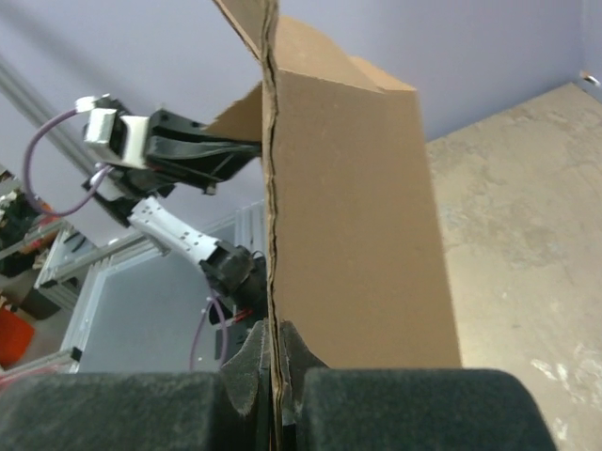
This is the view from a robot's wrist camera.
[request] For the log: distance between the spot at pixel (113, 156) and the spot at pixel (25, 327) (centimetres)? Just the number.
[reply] 271.3
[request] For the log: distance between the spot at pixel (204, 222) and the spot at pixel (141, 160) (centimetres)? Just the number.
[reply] 64.7
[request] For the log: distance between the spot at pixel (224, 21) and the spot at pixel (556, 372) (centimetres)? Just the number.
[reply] 76.0
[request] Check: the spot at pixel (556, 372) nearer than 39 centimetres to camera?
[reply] No.
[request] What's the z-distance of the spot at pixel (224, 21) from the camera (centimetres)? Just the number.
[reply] 74.2
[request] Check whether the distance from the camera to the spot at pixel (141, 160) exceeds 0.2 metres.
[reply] Yes.
